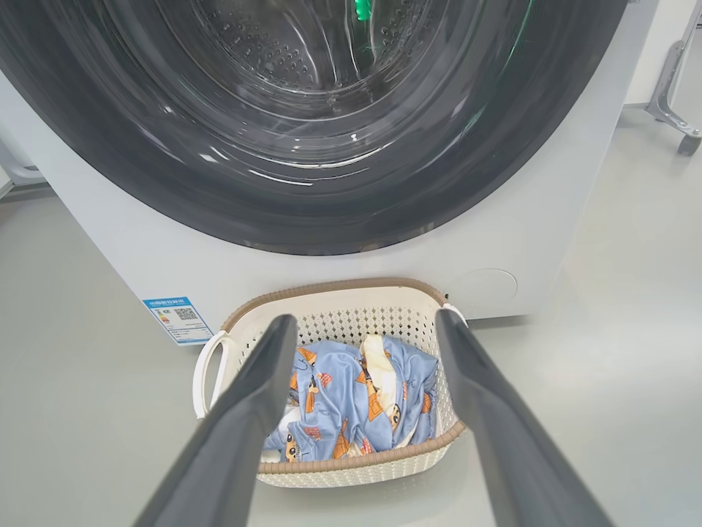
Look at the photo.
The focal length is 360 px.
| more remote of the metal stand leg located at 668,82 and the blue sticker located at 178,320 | metal stand leg |
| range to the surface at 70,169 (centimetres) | 36.7 |
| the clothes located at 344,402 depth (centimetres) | 43.8 |
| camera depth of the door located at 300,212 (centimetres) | 37.3 |
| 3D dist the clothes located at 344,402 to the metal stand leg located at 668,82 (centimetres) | 115.6 |
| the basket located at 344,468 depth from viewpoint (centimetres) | 33.1 |
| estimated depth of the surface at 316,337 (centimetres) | 53.0 |
